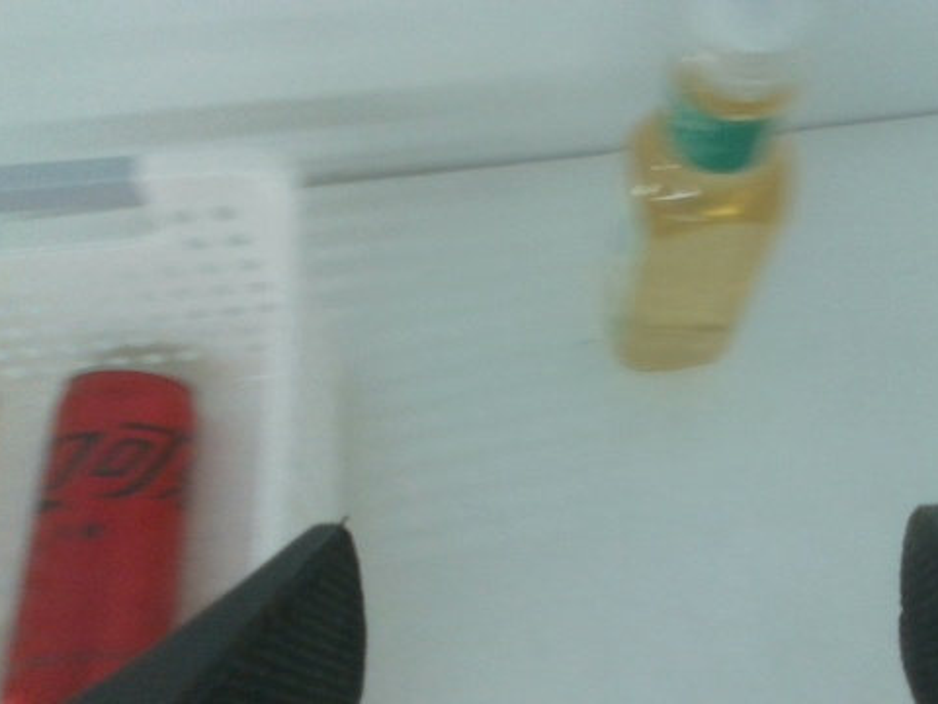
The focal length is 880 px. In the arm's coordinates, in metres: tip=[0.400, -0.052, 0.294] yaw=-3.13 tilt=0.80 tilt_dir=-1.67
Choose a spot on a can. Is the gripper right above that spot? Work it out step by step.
Can: pixel (112, 519)
Going straight down, the gripper lands: below the picture
Error right in the picture ≈ -0.163 m
Error up in the picture ≈ 0.064 m
Picture right, in the arm's axes = (cos(yaw), sin(yaw)) = (cos(-3.13), sin(-3.13)) = (-1.000, -0.012)
Picture up, in the arm's axes = (-sin(yaw), cos(yaw)) = (0.012, -1.000)
Move = error right * picture right + error up * picture up = -0.163 * (-1.000, -0.012) + 0.064 * (0.012, -1.000) = (0.164, -0.062) m
Goal = tip + move = (0.400, -0.052) + (0.164, -0.062) = (0.564, -0.114) m
Distance to move = sqrt(0.164^2 + (-0.062)^2) = 0.175 m
Lined up (within 0.02 m)? 0.175 >= 0.02, so no
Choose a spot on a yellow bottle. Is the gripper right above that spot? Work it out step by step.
Yellow bottle: pixel (692, 255)
Going straight down, the gripper lands: below the picture
Error right in the picture ≈ 0.051 m
Error up in the picture ≈ 0.152 m
Picture right, in the arm's axes = (cos(yaw), sin(yaw)) = (cos(-3.13), sin(-3.13)) = (-1.000, -0.012)
Picture up, in the arm's axes = (-sin(yaw), cos(yaw)) = (0.012, -1.000)
Move = error right * picture right + error up * picture up = 0.051 * (-1.000, -0.012) + 0.152 * (0.012, -1.000) = (-0.049, -0.153) m
Goal = tip + move = (0.400, -0.052) + (-0.049, -0.153) = (0.351, -0.205) m
Distance to move = sqrt((-0.049)^2 + (-0.153)^2) = 0.161 m
Lined up (within 0.02 m)? 0.161 >= 0.02, so no
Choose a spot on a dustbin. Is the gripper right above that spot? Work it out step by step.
Dustbin: pixel (272, 255)
Going straight down, the gripper lands: below the picture
Error right in the picture ≈ -0.109 m
Error up in the picture ≈ 0.157 m
Picture right, in the arm's axes = (cos(yaw), sin(yaw)) = (cos(-3.13), sin(-3.13)) = (-1.000, -0.012)
Picture up, in the arm's axes = (-sin(yaw), cos(yaw)) = (0.012, -1.000)
Move = error right * picture right + error up * picture up = -0.109 * (-1.000, -0.012) + 0.157 * (0.012, -1.000) = (0.111, -0.156) m
Goal = tip + move = (0.400, -0.052) + (0.111, -0.156) = (0.511, -0.208) m
Distance to move = sqrt(0.111^2 + (-0.156)^2) = 0.191 m
Lined up (within 0.02 m)? 0.191 >= 0.02, so no
